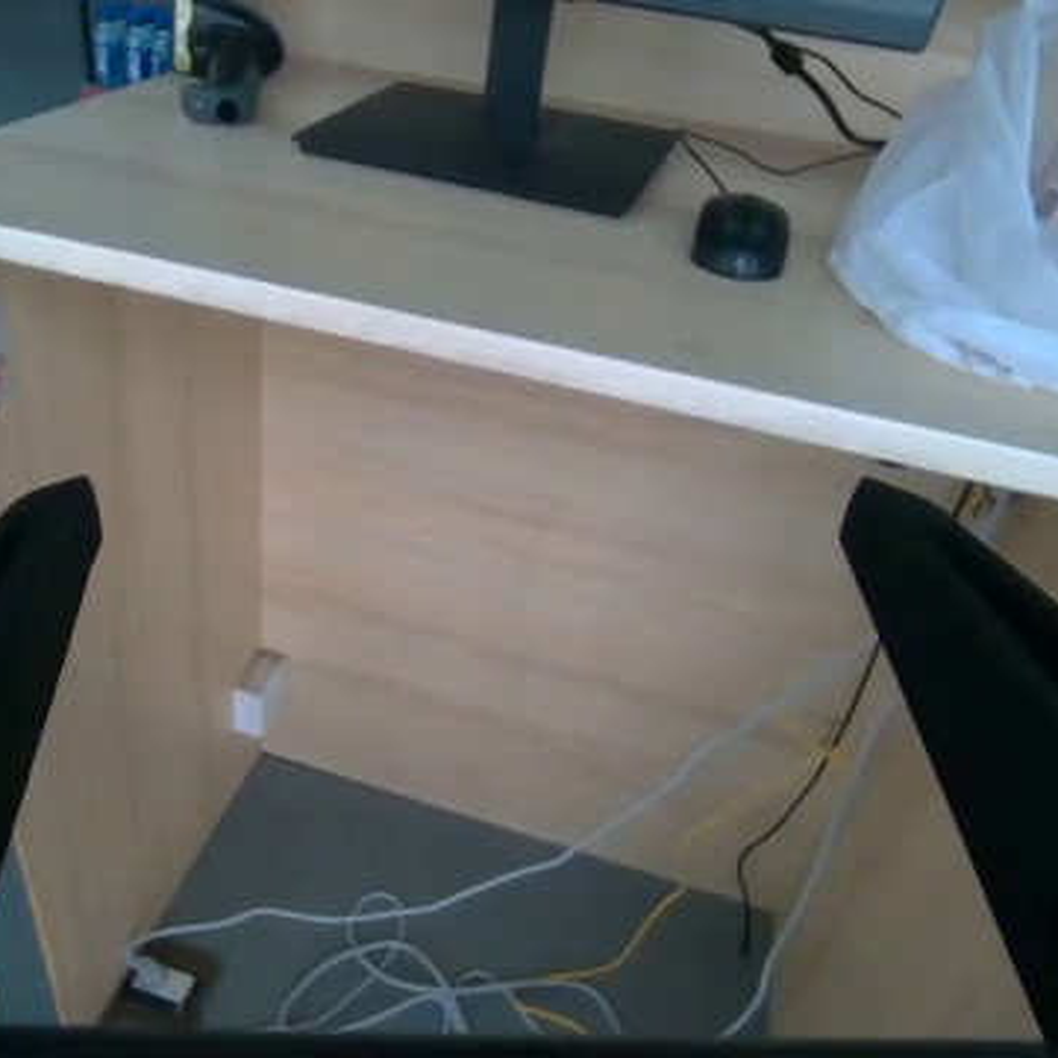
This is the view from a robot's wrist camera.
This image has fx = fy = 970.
What would you say the width of the black computer mouse is, in cm?
Around 4.9 cm.
Depth to the black computer mouse, please. I need it in cm.
Around 53.1 cm.
